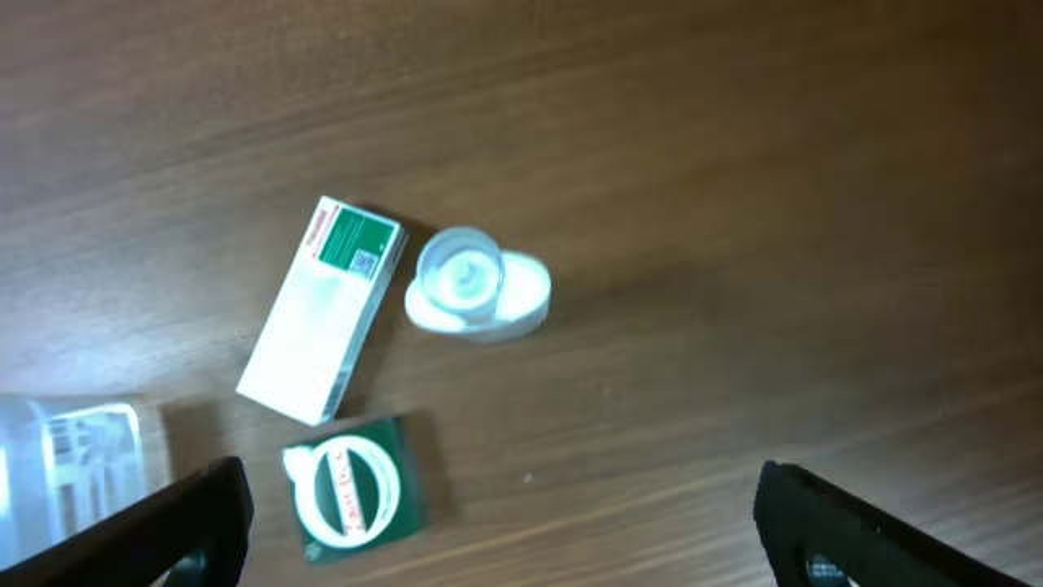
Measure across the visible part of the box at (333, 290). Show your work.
True size ≈ 11.9 cm
Edge pixels: (281, 411), (368, 212)
Size in the image = √((368 - 281)² + (411 - 212)²) = 217 px
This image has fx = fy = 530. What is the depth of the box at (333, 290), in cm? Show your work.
Distance = focal length × true size / size in the image = 530 × 11.9 / 217 = 29.1 cm
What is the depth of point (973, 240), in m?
0.310
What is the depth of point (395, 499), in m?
0.276
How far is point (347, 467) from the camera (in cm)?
27.9
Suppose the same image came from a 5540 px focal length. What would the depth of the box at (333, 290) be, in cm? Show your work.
Distance = focal length × true size / size in the image = 5540 × 11.9 / 217 = 303.8 cm
